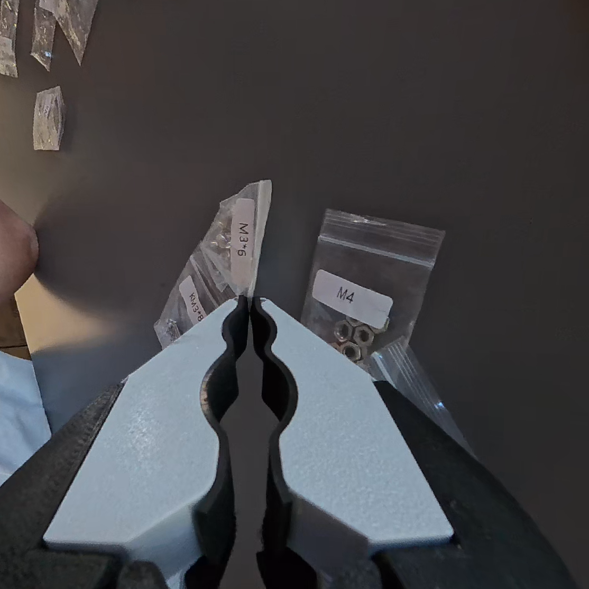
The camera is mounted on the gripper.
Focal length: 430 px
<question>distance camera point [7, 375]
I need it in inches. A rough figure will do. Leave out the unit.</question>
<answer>13</answer>
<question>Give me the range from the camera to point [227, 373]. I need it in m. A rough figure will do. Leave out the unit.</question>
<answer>0.10</answer>
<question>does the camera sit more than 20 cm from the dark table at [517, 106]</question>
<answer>no</answer>
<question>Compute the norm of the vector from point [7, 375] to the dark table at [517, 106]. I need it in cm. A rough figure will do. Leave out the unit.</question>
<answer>39</answer>
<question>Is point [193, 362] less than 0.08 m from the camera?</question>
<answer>no</answer>
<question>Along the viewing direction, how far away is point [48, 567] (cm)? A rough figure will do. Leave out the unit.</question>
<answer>5</answer>
